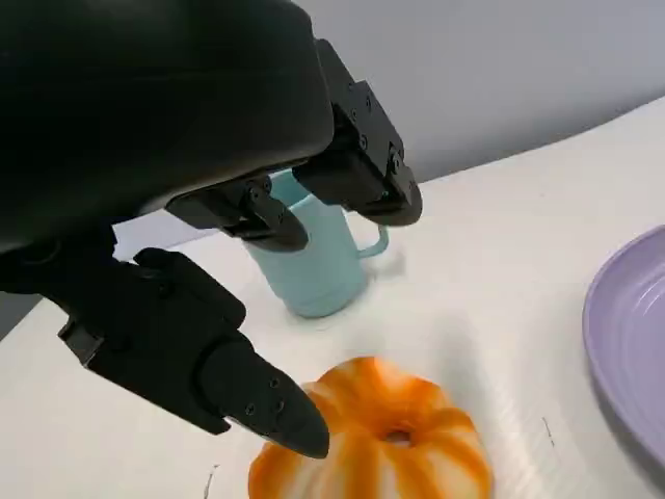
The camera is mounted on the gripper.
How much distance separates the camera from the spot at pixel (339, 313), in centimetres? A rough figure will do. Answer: 32 cm
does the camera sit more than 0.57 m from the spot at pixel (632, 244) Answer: No
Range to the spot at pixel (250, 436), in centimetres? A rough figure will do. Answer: 25 cm
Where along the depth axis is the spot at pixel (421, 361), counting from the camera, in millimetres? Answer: 256 mm
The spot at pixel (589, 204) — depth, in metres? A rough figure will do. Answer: 0.32 m
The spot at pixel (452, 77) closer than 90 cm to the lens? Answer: Yes
